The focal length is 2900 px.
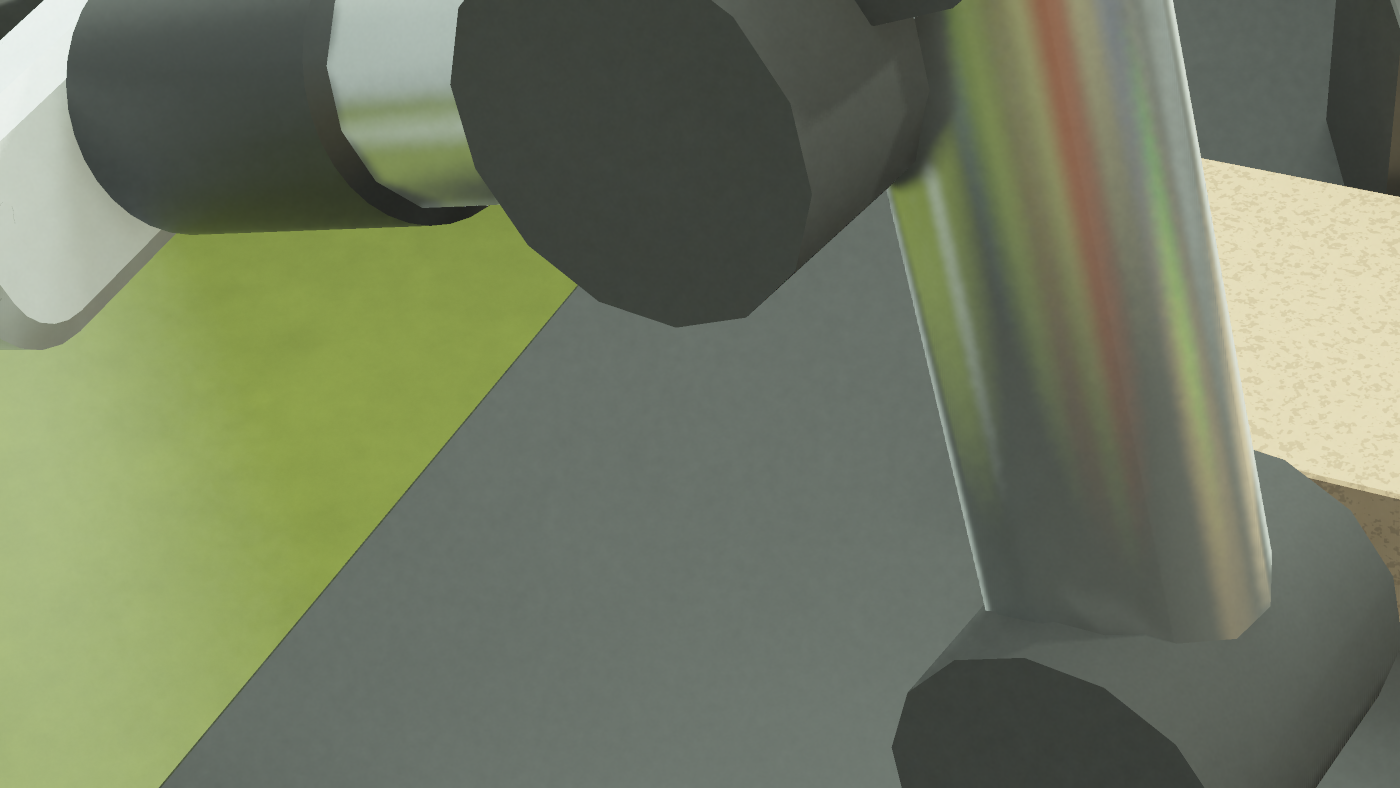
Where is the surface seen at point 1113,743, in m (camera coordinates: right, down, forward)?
(0.063, 0.054, 0.445)

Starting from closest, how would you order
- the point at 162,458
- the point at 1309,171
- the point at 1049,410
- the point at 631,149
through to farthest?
the point at 631,149 < the point at 1049,410 < the point at 1309,171 < the point at 162,458

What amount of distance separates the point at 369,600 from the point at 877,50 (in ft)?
1.068

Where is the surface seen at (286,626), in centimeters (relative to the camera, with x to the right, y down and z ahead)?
(-25.0, 14.0, 175.4)

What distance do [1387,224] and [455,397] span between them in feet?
4.108

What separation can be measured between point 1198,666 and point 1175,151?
82mm

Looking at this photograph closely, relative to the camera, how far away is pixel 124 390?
1967 millimetres

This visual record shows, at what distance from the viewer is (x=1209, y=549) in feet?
1.465

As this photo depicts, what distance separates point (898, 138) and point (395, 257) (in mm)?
1695

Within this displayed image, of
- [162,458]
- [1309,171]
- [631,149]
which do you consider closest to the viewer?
[631,149]

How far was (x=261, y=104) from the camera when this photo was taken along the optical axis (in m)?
0.468

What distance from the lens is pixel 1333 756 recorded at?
1.579 feet

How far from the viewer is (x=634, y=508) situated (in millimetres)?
716

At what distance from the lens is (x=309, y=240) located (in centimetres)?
211.1

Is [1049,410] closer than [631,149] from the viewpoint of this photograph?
No

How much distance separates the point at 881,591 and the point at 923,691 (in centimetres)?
22.2

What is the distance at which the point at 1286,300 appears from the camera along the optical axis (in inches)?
27.94

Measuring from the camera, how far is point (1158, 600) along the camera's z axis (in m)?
0.447

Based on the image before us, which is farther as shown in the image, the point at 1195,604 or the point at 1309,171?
the point at 1309,171

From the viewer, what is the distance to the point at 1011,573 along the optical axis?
0.454 m

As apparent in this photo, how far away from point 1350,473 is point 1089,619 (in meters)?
0.221

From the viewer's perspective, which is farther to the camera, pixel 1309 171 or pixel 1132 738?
pixel 1309 171

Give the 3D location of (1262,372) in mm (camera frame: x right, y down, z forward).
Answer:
(133, -5, 686)
